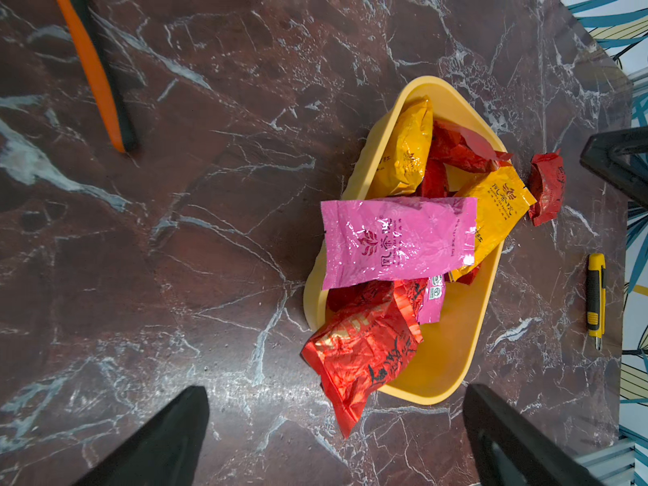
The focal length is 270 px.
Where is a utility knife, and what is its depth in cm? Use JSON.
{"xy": [596, 294], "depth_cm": 47.0}
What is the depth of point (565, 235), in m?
0.46
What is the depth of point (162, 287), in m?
0.20
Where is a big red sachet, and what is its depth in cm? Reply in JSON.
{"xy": [364, 353], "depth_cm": 16.5}
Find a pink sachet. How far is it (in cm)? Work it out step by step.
Pixel: (397, 242)
Edge pixels: (397, 197), (402, 279)
Size in pixels = sqrt((402 - 397)^2 + (279 - 197)^2) = 82 px
True size ≈ 5.2 cm
Distance from the camera = focal length * true size / size in pixels = 270 * 5.2 / 82 = 17.1 cm
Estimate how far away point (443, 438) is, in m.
0.32
